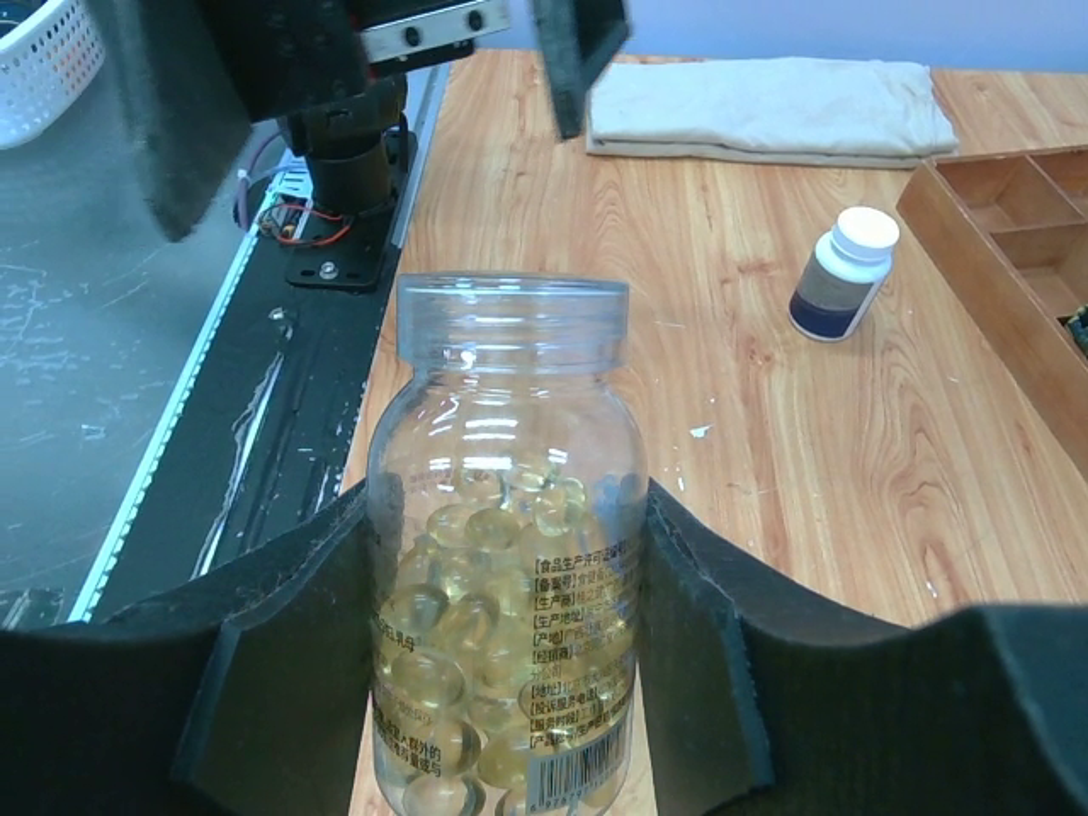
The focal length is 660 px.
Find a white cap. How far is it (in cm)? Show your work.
Location: (862, 233)
Opposite edges: (837, 219), (893, 247)
Size in pixels = √((893 − 837)² + (247 − 219)²) = 63 px
True size ≈ 3.9 cm
Depth = focal length × true size ÷ size in pixels = 660 × 3.9 ÷ 63 = 40.9 cm
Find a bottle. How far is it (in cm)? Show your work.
Location: (507, 459)
Opposite edges: (379, 545), (640, 545)
Size in pixels = 640 − 379 = 261 px
True size ≈ 4.2 cm
Depth = focal length × true size ÷ size in pixels = 660 × 4.2 ÷ 261 = 10.6 cm
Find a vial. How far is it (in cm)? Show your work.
Location: (847, 267)
Opposite edges: (807, 336), (880, 211)
Size in pixels = √((880 − 807)² + (336 − 211)²) = 145 px
True size ≈ 9.5 cm
Depth = focal length × true size ÷ size in pixels = 660 × 9.5 ÷ 145 = 43.2 cm
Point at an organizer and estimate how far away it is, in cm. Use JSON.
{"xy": [1029, 254], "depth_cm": 50.6}
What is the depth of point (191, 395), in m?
0.44
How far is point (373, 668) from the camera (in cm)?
12.2
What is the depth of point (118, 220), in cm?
53.9
